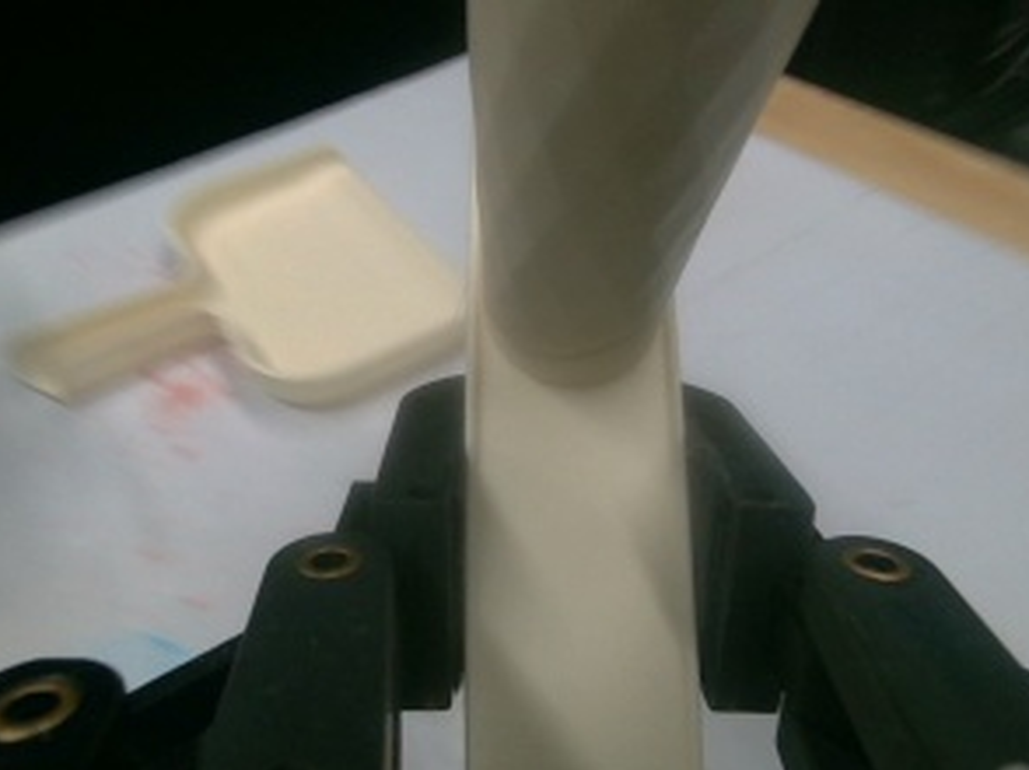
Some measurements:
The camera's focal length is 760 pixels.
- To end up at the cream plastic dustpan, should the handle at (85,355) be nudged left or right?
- right
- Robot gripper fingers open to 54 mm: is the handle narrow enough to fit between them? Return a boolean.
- true
